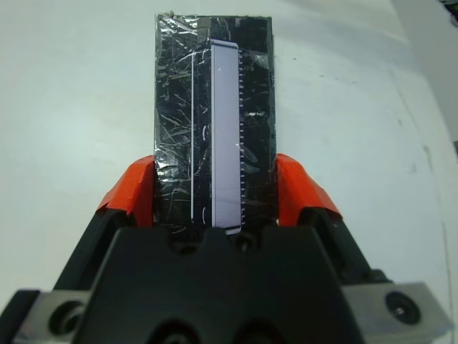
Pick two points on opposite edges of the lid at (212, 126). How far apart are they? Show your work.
Actual size ≈ 6.5 cm
Edges: (155, 128), (274, 124)
Size in the image = √((274 - 155)² + (128 - 124)²) = 119 px
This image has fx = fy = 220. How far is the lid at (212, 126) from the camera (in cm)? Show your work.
Distance from the camera = focal length × actual size / size in the image = 220 × 6.5 / 119 = 12.0 cm
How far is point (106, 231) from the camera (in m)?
0.073
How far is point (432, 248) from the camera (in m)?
0.156
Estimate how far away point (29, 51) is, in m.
0.171
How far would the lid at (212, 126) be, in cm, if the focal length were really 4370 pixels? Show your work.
Distance from the camera = focal length × actual size / size in the image = 4370 × 6.5 / 119 = 238.7 cm
